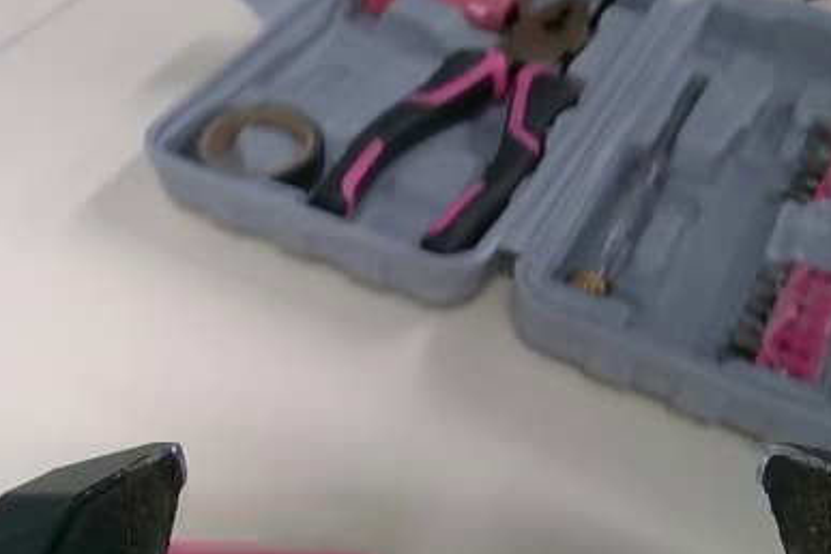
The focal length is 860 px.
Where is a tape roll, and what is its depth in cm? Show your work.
Location: (220, 134)
Edge pixels: (206, 127), (323, 154)
Apparent span = sqrt((323 - 206)**2 + (154 - 127)**2) = 120 px
True span ~ 4.1 cm
Distance from the camera = focal length * true span / apparent span = 860 * 4.1 / 120 = 29.4 cm
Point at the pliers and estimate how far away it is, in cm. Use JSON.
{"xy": [520, 69], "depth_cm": 30.6}
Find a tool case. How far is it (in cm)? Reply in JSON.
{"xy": [789, 69], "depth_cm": 31.7}
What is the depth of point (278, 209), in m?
0.257
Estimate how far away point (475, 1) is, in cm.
32.6
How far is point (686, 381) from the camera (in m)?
0.222
